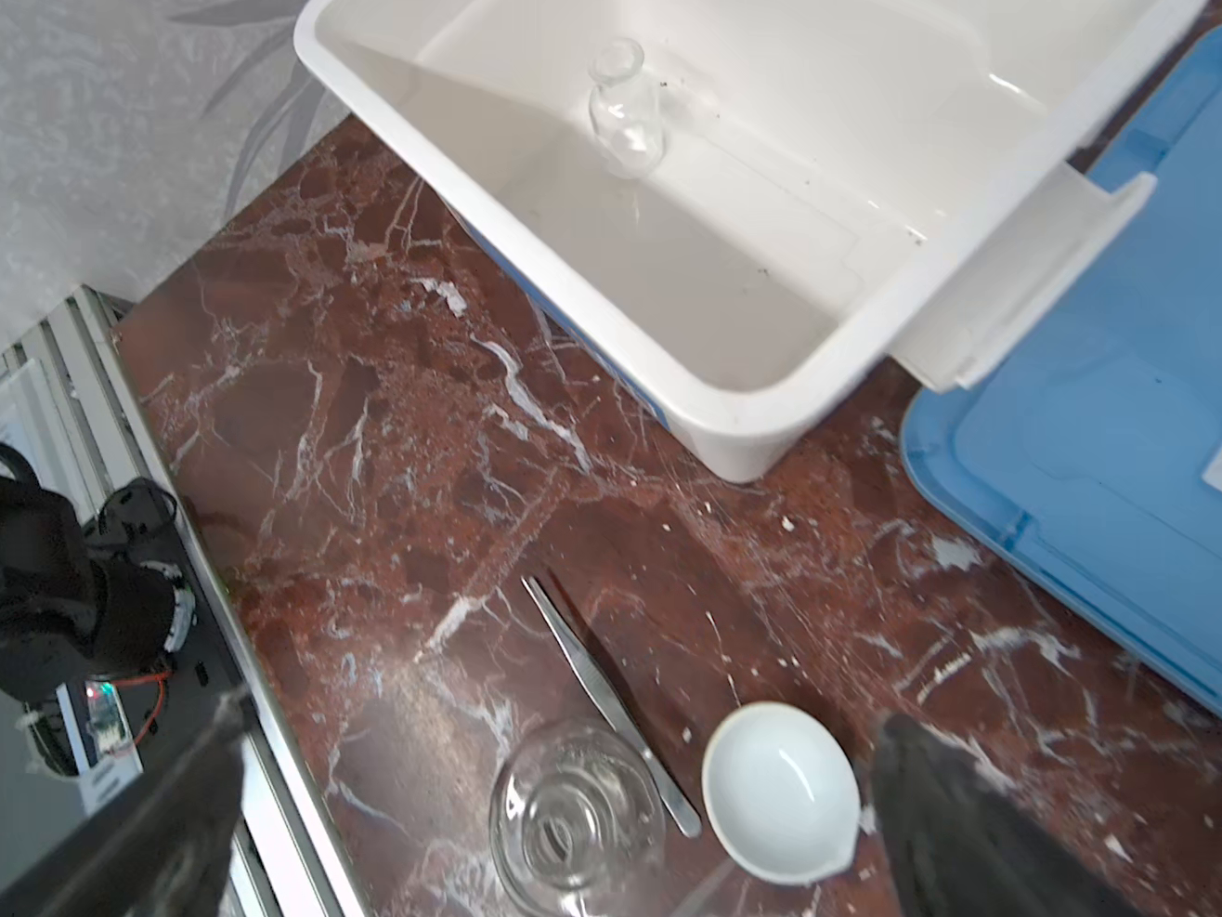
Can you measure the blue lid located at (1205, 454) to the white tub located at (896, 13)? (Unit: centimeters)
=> around 24.4 cm
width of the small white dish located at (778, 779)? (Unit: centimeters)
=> around 6.6 cm
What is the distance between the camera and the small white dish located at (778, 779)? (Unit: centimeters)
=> around 28.8 cm
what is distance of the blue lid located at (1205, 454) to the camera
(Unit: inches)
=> around 11.7 in
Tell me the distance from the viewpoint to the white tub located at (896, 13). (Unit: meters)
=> around 0.302 m
